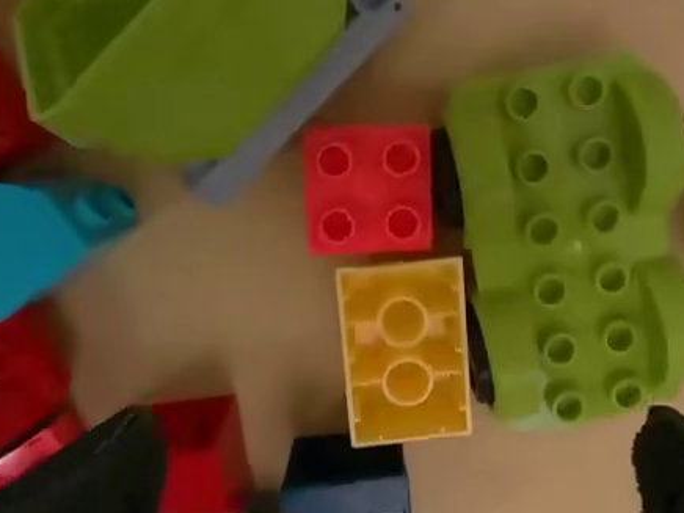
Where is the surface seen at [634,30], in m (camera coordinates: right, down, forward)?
(0.082, -0.063, 0.162)

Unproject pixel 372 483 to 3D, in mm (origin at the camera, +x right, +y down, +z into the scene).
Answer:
(8, 57, 157)

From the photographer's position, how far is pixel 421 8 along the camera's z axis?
0.163 meters

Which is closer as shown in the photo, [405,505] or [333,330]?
[405,505]

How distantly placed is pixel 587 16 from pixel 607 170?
4.8 centimetres

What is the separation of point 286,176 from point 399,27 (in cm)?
5.2

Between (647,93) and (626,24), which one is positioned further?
(626,24)

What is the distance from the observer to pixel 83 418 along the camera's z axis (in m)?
0.188

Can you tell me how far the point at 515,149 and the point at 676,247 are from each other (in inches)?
2.63

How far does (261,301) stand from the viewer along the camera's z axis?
0.180 meters

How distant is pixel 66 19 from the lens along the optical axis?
118mm

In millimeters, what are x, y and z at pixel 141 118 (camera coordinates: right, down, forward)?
(-36, -25, 111)

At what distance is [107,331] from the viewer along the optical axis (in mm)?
183

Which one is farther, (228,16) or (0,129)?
(0,129)

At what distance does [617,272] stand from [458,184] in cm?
4.7

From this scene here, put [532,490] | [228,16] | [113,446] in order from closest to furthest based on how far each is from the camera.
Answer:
[113,446]
[228,16]
[532,490]

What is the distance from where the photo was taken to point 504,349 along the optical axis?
0.154 meters

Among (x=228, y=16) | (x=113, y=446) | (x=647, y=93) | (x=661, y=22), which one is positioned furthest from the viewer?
(x=661, y=22)

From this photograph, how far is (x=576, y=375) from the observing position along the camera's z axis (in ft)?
0.522

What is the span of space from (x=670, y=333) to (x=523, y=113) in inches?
2.65

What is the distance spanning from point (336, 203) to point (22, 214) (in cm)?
7.2

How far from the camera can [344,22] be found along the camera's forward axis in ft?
0.450

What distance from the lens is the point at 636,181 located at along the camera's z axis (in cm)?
14.5
